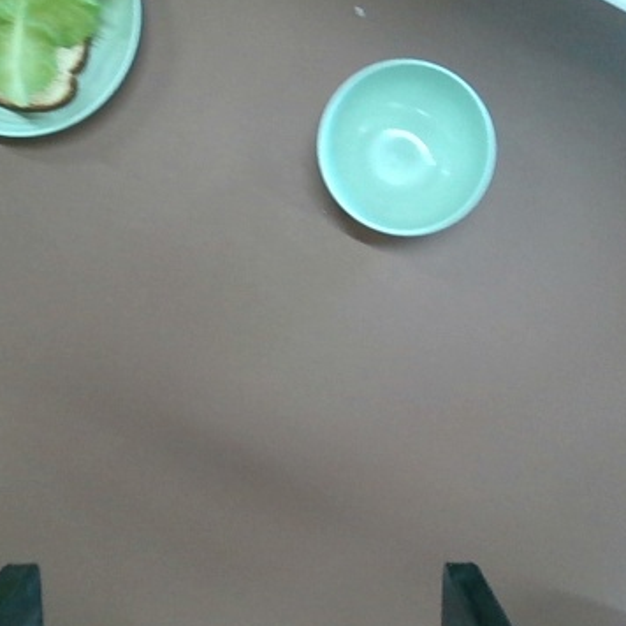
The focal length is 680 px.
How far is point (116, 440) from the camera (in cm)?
58.9
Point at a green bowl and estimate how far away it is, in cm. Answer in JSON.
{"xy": [408, 136], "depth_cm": 55.8}
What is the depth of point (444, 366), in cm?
57.9
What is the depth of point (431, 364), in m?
0.580
